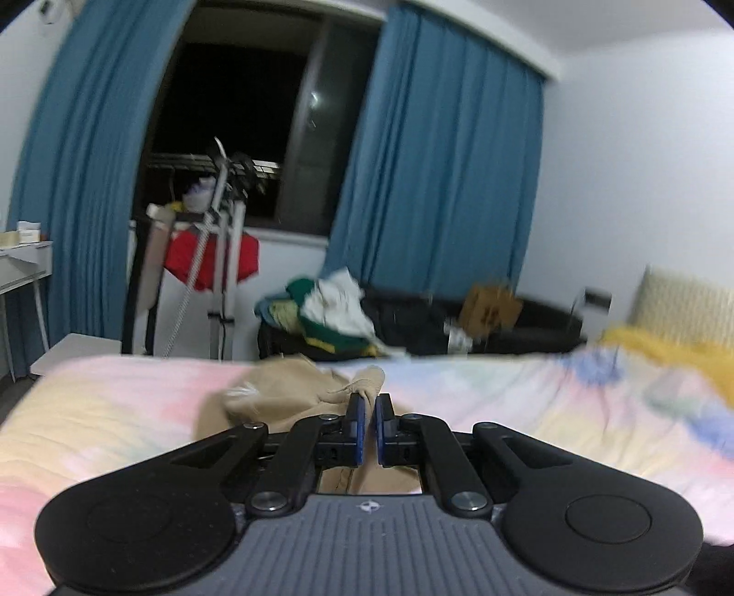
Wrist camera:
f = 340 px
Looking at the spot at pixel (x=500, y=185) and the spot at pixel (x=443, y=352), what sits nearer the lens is the spot at pixel (x=443, y=352).
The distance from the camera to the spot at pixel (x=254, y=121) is 5.5 ft.
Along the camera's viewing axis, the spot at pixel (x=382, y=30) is 4.9 ft out.
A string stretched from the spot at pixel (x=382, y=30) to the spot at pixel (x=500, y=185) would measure 4.1 ft.
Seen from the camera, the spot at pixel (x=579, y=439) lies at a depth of 1.8 ft.
